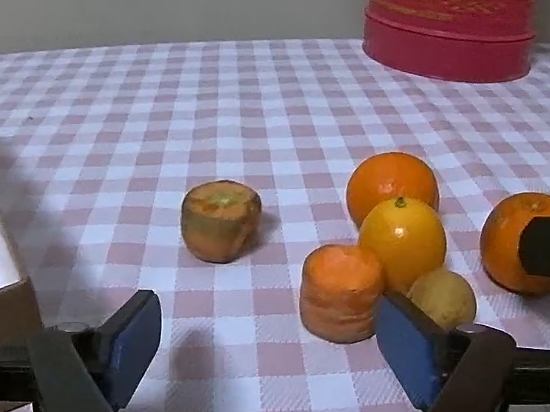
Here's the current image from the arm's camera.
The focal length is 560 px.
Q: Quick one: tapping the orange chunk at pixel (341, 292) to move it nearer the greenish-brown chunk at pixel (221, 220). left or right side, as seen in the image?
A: right
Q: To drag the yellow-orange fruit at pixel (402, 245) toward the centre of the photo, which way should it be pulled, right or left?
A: left
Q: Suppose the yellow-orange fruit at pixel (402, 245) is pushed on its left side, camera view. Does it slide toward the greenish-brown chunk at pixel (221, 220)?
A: no
